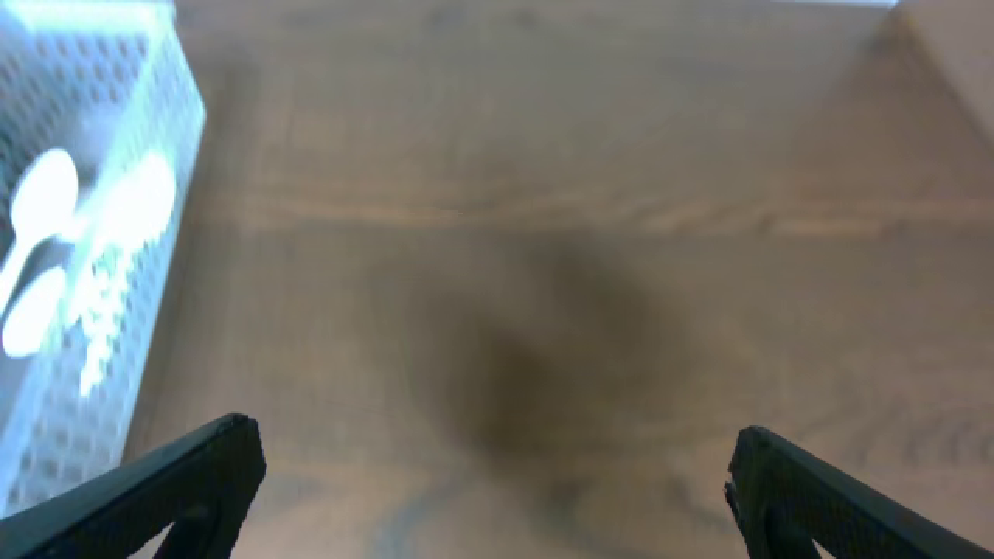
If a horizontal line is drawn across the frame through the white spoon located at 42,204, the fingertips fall below it.
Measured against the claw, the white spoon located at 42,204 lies left.
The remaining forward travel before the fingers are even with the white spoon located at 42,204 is 0.26 metres.
